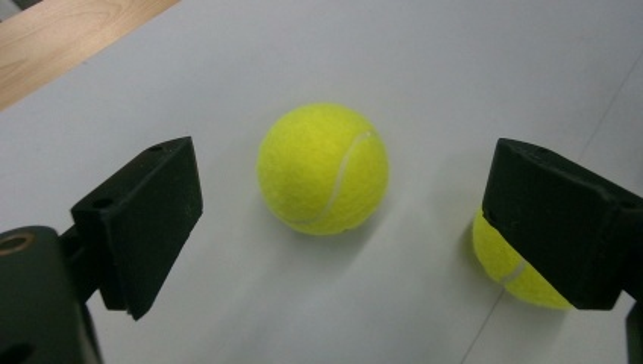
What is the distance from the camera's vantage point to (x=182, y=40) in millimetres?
238

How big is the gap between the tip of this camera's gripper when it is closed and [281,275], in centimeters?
9.3

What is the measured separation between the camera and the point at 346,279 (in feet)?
0.59

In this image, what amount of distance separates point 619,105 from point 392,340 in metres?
0.24

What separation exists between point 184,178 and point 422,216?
14.9 centimetres

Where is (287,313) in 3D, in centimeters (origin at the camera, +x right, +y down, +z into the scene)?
(-1.8, 6.8, 17.1)

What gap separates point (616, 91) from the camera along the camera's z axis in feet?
0.82

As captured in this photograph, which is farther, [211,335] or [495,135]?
[495,135]

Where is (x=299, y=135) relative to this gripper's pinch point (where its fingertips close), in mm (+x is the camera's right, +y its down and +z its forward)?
(-14, -15, 34)

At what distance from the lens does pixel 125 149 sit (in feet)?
0.66

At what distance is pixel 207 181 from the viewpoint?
196 mm

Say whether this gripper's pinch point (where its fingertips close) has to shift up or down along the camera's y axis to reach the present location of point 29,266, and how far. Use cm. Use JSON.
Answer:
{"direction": "down", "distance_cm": 1.9}

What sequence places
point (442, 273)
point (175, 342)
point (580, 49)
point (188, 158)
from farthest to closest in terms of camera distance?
point (580, 49)
point (442, 273)
point (175, 342)
point (188, 158)

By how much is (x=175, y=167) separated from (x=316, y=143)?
2.66 inches

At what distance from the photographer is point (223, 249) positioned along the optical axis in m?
0.18

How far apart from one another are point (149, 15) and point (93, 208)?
279mm

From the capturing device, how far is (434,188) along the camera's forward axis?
20.6 centimetres

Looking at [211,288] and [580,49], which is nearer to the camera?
[211,288]

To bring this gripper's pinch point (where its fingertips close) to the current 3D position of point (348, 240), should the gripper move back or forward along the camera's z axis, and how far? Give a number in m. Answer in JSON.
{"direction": "forward", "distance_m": 0.081}

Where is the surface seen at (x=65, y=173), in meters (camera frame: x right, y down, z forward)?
(-0.151, -0.005, 0.192)

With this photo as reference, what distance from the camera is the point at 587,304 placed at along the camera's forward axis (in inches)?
2.71

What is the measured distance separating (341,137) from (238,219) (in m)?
0.08

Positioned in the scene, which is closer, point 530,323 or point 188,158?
point 188,158

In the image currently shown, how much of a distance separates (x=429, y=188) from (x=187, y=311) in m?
0.15

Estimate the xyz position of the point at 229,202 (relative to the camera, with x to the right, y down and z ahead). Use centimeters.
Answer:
(-5.3, 1.2, 19.2)

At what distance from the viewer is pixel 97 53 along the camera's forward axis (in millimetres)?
229

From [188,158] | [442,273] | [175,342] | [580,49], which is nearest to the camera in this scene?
[188,158]
